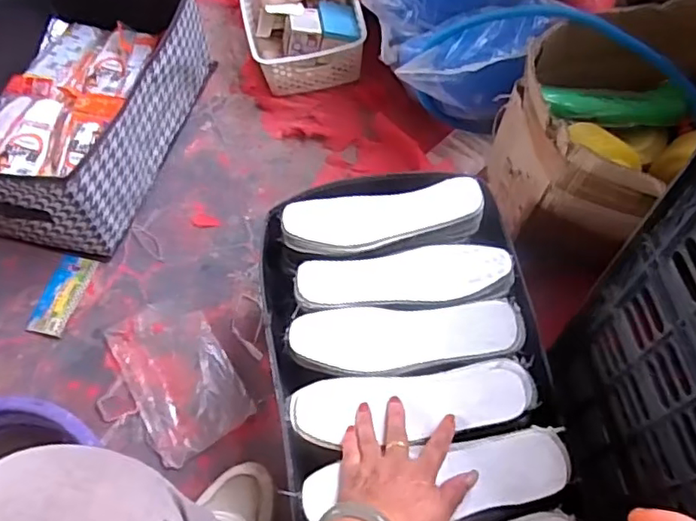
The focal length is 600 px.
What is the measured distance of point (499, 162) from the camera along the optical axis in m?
0.856

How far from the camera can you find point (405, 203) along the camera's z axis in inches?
27.82

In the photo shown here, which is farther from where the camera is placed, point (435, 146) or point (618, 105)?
point (435, 146)

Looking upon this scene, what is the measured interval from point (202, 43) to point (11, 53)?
31.5 cm

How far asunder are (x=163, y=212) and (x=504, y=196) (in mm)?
509

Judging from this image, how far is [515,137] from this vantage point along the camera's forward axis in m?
0.786

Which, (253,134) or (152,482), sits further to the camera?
(253,134)

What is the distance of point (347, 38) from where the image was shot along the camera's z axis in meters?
1.001

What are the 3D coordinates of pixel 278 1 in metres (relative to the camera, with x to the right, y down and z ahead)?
(-0.121, -0.453, 1.037)

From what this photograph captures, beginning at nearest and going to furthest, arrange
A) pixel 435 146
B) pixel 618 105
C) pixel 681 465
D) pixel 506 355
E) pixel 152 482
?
pixel 152 482 < pixel 681 465 < pixel 506 355 < pixel 618 105 < pixel 435 146

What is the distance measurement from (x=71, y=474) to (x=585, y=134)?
65.7 cm

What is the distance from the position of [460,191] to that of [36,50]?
788mm

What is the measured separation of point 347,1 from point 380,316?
678mm

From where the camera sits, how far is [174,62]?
2.958ft

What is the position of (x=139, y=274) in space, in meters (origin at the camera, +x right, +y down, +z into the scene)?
(-0.301, 0.020, 0.873)

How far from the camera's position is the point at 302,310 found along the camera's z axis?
652 mm

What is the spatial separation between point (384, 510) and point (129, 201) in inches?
23.86

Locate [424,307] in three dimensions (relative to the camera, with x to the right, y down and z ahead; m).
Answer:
(0.082, 0.051, 0.648)

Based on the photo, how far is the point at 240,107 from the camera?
1038 mm

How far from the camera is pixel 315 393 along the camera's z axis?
60.5cm

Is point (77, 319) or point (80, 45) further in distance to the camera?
point (80, 45)

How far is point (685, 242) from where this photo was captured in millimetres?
451

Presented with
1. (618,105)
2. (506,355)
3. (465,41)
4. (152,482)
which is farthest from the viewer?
(465,41)
